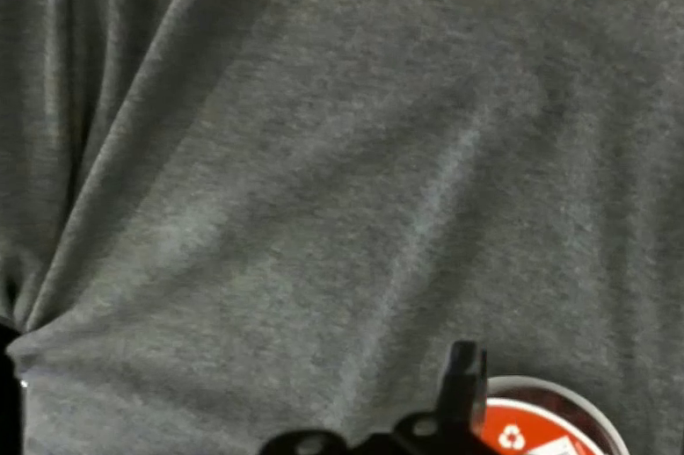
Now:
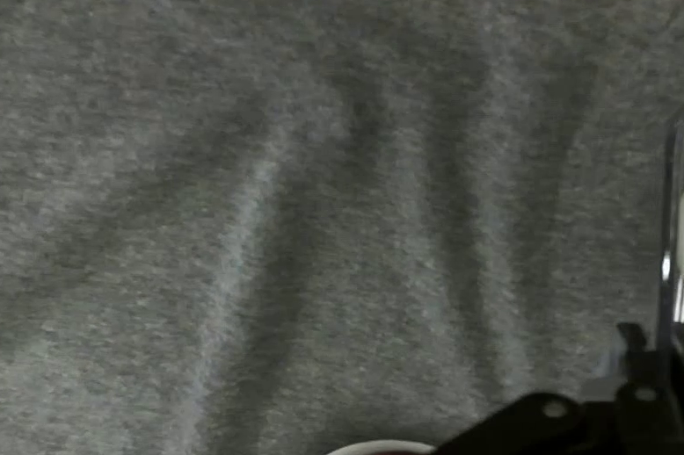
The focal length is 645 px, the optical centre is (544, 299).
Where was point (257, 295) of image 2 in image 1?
[446, 237]
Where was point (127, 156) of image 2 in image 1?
[364, 117]
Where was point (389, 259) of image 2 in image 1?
[554, 220]
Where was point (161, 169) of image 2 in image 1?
[387, 129]
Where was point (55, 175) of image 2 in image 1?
[307, 127]
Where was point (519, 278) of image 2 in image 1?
[660, 247]
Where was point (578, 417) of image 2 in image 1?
on the gripper
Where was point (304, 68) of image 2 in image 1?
[513, 59]
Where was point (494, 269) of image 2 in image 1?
[640, 237]
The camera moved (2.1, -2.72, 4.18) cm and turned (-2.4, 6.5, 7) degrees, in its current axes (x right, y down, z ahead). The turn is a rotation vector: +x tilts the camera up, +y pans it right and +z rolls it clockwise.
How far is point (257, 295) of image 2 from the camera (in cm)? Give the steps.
Same point in image 1: (446, 237)
Lens distortion: small
With the camera's turn undone = (446, 237) rotated by (2.4, -6.5, -7) degrees = (360, 225)
Shift in x = 360 - 257 = 103 px
Pixels from centre = 360 - 544 = -184 px
Depth = (focal length · move right - pixels from centre · move ahead) / shift = (645 · 2.1 - (-184) · 4.18) / 103 = (1354.5 - (-769.12)) / 103 = 2123.62 / 103 = 20.6 cm
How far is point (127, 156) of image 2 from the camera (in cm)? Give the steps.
Same point in image 1: (364, 117)
Lens distortion: small
With the camera's turn undone = (364, 117) rotated by (2.4, -6.5, -7) degrees = (255, 109)
Shift in x = 255 - 127 = 128 px
Pixels from centre = 255 - 544 = -289 px
Depth = (focal length · move right - pixels from centre · move ahead) / shift = (645 · 2.1 - (-289) · 4.18) / 128 = (1354.5 - (-1208.02)) / 128 = 2562.52 / 128 = 20.0 cm
